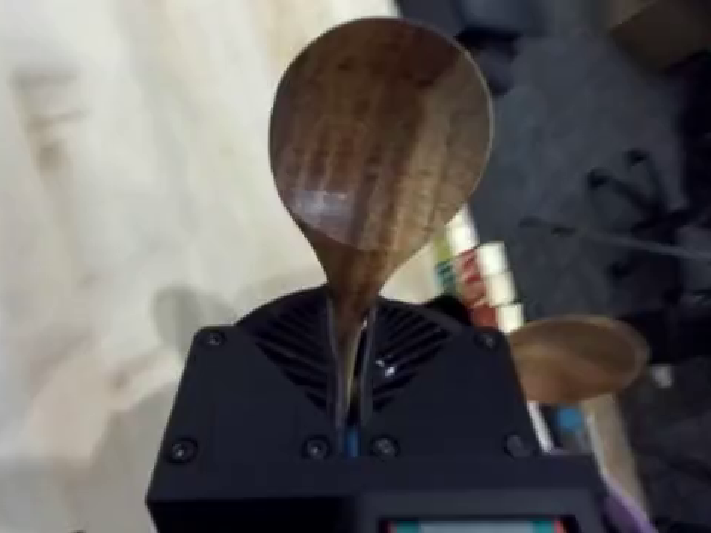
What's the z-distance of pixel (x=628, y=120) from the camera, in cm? approx. 269.9 cm
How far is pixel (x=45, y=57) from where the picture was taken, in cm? approx. 40.7 cm
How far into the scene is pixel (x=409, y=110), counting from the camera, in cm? approx. 17.7 cm
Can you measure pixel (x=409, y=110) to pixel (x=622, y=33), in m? approx. 3.158 m
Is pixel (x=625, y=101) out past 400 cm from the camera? no
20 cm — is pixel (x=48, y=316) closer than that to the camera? no
